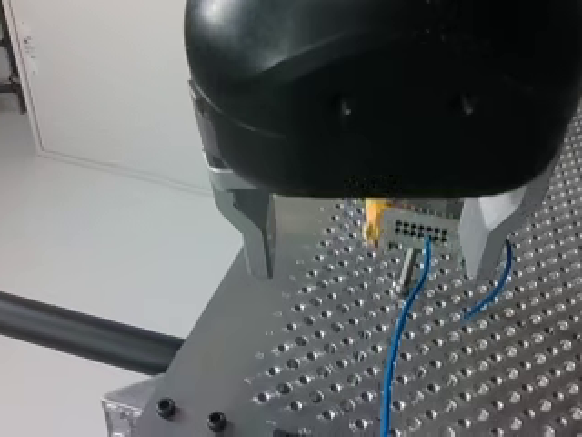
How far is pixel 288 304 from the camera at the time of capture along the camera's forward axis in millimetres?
395

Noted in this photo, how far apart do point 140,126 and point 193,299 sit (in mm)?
571

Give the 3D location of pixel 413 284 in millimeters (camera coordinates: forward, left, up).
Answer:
(421, -95, -51)

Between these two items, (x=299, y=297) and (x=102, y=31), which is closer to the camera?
(x=299, y=297)

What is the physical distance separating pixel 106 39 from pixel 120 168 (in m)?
0.395

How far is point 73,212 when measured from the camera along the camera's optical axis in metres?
1.561

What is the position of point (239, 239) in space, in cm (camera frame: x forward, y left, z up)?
(153.8, 14.3, -5.8)

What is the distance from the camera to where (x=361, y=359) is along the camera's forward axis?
364 mm

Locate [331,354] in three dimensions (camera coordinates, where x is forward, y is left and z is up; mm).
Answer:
(361, -27, -89)

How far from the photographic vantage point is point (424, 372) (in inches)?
14.02

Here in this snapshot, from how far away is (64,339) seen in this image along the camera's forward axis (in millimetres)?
401

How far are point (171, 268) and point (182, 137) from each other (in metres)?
0.406

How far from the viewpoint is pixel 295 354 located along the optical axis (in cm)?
35.8

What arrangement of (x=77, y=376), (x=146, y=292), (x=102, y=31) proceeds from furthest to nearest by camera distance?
(x=102, y=31), (x=146, y=292), (x=77, y=376)

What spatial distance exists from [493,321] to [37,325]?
0.329 metres

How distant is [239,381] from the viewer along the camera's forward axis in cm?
33.7

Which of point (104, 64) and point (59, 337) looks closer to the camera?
point (59, 337)

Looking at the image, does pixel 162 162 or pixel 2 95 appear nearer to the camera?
pixel 162 162

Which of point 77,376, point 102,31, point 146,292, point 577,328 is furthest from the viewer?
point 102,31

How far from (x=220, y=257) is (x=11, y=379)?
0.546 m

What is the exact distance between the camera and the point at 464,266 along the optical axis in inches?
17.63

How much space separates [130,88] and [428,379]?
1.400 meters

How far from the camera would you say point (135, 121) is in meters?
1.621
